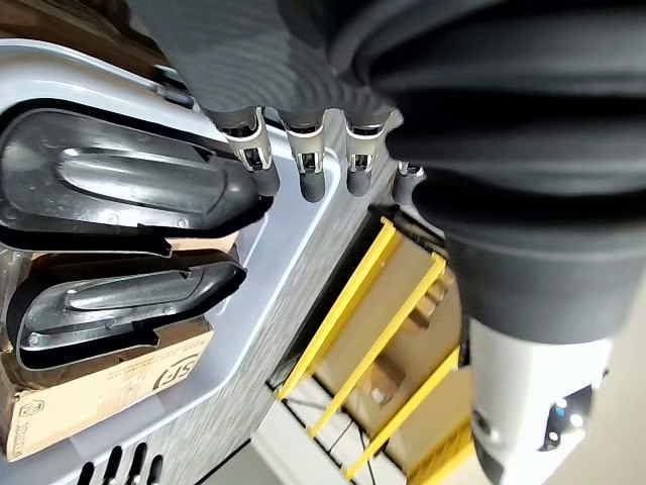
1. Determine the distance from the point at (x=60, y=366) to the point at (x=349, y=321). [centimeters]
147.5 centimetres
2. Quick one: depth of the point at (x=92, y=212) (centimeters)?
29.2 centimetres
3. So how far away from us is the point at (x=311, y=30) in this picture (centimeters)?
6.4 centimetres
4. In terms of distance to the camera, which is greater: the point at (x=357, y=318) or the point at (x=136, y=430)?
the point at (x=357, y=318)
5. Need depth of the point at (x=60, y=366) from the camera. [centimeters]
33.6 centimetres
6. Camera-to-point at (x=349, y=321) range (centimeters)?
173.9 centimetres
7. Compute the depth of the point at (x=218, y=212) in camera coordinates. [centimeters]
40.3 centimetres
